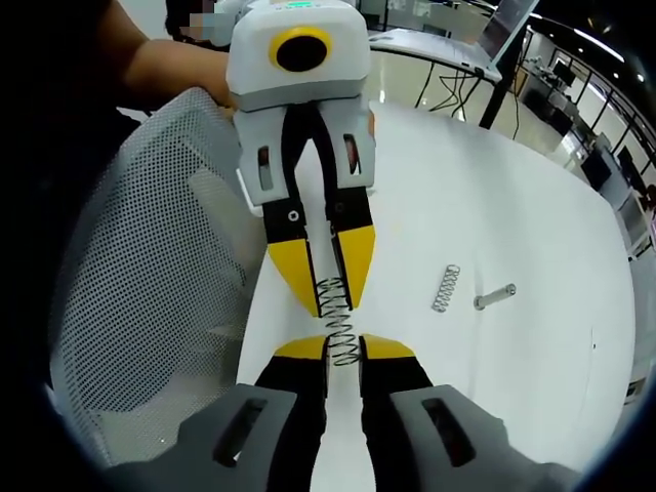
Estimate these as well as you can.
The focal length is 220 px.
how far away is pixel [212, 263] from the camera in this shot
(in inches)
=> About 8.9 in from the camera.
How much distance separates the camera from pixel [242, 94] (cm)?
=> I'd say 8.5 cm.
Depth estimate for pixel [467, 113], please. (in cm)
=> The depth is 58.5 cm.
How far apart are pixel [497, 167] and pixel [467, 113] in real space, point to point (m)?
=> roughly 0.473 m
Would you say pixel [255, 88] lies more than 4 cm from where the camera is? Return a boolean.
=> True
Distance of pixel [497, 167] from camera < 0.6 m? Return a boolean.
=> True
